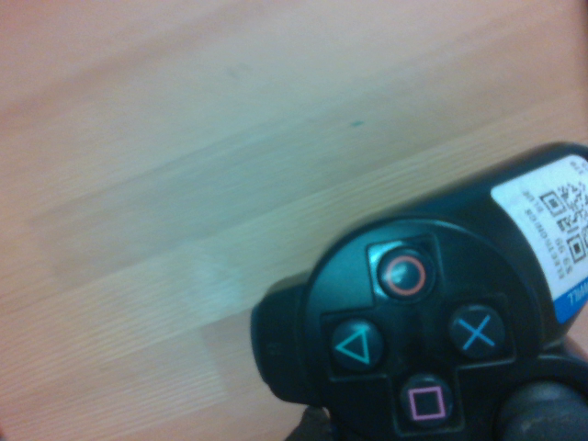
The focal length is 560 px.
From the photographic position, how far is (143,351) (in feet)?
0.887

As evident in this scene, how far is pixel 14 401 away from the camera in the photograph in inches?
10.89

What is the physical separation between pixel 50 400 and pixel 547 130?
0.264m

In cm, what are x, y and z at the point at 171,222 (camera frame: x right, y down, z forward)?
(-5.7, 0.3, 25.8)

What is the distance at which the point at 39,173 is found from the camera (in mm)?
256

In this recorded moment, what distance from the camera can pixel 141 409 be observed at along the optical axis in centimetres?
27.5

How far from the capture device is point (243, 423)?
0.907ft

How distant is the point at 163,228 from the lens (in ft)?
0.850

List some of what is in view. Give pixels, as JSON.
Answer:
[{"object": "small black plastic gamepad", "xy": [432, 340]}]

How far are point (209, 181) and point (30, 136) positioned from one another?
82mm

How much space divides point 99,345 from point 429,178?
17.5 centimetres

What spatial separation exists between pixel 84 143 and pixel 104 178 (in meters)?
0.017

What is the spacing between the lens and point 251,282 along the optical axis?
0.263 m

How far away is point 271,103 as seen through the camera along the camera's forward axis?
24.7 cm

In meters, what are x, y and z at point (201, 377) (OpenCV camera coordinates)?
(-0.046, 0.079, 0.272)
